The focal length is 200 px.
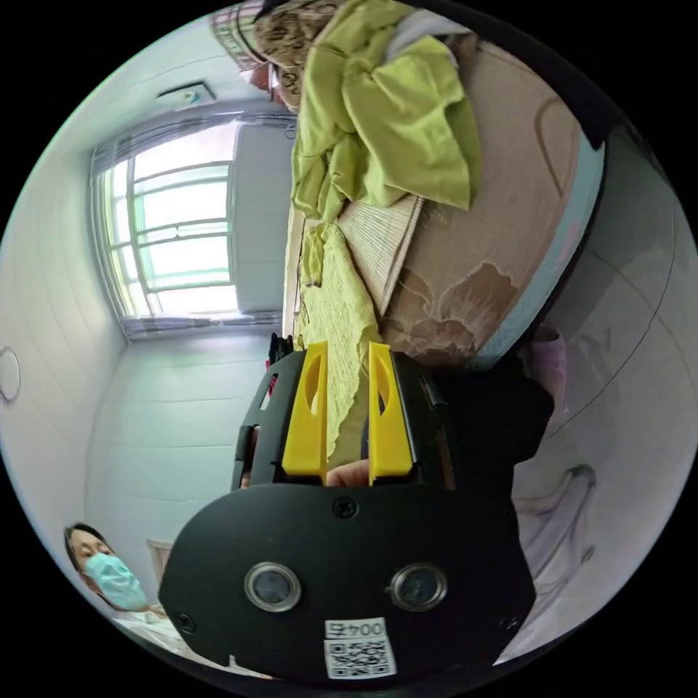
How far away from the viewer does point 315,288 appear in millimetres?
664

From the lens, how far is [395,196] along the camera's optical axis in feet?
0.606

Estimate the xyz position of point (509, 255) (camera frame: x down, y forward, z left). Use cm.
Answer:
(-11.5, 17.5, -18.3)

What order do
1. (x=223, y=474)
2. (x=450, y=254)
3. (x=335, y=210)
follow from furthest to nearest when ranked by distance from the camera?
(x=223, y=474)
(x=335, y=210)
(x=450, y=254)

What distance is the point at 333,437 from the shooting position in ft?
1.752

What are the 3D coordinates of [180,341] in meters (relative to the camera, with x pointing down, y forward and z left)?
(-0.254, 2.831, 2.995)

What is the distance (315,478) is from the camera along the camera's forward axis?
6.0 centimetres

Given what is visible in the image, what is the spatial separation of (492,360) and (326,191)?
0.517m

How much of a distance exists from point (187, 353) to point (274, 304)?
1.720 m

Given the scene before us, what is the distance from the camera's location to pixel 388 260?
23.8 centimetres

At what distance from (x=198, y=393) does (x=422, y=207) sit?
3.236m

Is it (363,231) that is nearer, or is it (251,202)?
(363,231)

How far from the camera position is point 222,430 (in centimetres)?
218.4

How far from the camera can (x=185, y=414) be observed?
6.989 feet

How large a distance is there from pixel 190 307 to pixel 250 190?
2.204 metres

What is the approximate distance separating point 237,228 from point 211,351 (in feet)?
6.425

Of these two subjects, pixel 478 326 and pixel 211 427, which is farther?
pixel 211 427

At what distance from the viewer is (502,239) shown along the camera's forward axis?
163 millimetres

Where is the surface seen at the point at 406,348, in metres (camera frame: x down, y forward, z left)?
(-0.011, 0.296, -0.083)

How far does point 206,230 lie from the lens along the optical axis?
211.8cm

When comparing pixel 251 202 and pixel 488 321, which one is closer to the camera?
pixel 488 321

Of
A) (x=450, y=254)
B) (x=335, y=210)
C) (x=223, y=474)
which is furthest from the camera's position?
(x=223, y=474)

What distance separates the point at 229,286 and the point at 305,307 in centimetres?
289.0
